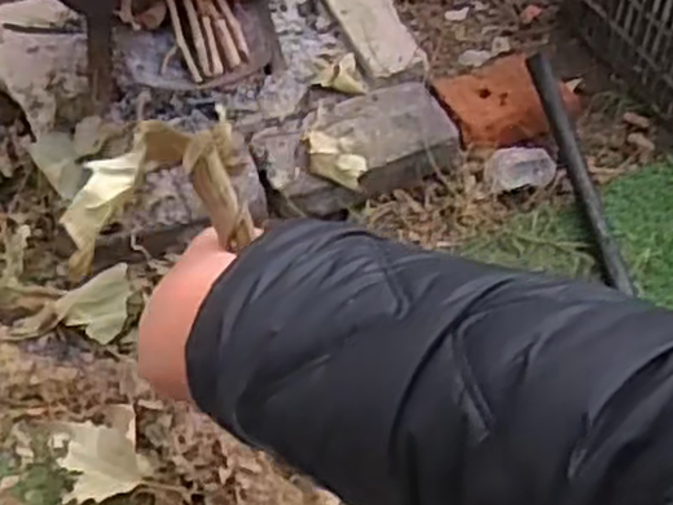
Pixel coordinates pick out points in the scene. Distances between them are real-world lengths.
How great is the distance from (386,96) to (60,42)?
1.379ft

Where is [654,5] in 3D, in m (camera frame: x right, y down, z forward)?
(0.384, -0.299, 1.176)

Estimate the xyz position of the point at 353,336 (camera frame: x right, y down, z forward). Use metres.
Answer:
(0.006, 0.028, 0.321)

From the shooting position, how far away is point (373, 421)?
0.309 meters

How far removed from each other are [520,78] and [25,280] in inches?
26.15

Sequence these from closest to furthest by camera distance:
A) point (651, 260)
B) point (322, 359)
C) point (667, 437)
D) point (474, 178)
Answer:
point (667, 437)
point (322, 359)
point (651, 260)
point (474, 178)

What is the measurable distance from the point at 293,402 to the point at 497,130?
0.893m

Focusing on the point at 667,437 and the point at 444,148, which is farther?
the point at 444,148

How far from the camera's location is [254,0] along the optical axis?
1.015 metres

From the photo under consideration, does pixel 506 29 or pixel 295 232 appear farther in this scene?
pixel 506 29

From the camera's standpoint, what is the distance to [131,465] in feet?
3.003

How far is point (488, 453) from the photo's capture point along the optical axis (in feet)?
0.923

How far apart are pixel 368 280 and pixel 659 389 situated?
0.110m

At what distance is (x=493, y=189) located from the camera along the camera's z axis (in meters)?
1.163

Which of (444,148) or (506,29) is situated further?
(506,29)

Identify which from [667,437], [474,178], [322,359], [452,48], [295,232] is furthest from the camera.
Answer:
[452,48]

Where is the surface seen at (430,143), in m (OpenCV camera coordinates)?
(0.109, -0.127, 1.120)

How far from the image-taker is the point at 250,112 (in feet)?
3.754

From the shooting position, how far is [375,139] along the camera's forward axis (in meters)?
1.120

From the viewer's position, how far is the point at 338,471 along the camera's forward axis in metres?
0.321

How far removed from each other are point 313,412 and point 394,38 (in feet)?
3.056

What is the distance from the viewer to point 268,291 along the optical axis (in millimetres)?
351

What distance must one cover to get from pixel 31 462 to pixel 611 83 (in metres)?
0.859
